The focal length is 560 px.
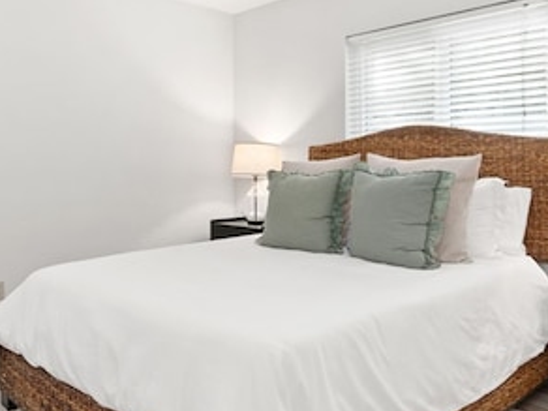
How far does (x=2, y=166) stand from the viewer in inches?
143

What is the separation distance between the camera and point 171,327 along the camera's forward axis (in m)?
1.75

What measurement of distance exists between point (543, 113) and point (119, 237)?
120 inches

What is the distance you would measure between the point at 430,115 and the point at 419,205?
4.44ft

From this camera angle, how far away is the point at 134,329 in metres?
1.85

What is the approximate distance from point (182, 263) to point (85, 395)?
0.75 meters

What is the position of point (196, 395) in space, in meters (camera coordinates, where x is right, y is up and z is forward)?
(-0.22, -0.52, 1.56)

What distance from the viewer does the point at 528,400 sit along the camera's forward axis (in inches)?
113

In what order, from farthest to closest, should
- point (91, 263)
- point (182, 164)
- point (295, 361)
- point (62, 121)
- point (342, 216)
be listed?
point (182, 164) > point (62, 121) > point (342, 216) > point (91, 263) > point (295, 361)

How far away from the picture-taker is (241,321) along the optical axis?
172 centimetres

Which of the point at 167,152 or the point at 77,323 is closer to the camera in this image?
the point at 77,323

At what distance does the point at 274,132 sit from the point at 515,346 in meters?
2.71

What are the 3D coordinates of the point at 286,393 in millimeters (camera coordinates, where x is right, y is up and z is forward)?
(29, -490, 1505)

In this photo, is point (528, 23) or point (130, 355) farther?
point (528, 23)

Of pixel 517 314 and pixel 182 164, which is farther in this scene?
pixel 182 164

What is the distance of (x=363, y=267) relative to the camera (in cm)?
255

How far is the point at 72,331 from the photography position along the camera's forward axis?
209cm

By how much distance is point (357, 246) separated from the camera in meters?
2.75

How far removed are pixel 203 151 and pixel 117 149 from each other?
877mm

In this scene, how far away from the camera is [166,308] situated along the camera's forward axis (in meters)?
1.87

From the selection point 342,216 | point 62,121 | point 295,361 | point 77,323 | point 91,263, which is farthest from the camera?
point 62,121

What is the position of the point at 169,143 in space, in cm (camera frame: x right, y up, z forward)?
(-88, 53, 461)

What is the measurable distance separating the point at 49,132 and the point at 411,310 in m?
2.91
